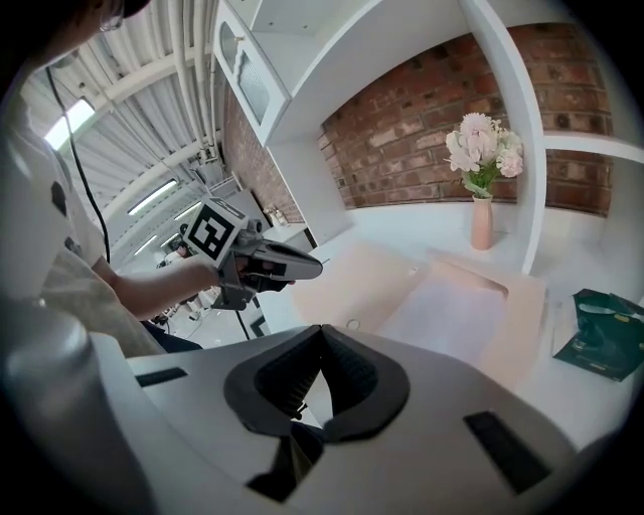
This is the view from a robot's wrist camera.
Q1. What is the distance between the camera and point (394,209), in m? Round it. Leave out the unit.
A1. 0.54

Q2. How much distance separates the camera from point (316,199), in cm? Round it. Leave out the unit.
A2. 69

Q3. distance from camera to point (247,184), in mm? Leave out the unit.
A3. 2433

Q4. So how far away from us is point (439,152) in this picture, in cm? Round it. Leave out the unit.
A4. 35

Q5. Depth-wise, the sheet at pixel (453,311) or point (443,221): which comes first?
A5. sheet at pixel (453,311)

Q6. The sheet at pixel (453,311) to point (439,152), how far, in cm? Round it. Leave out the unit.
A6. 46

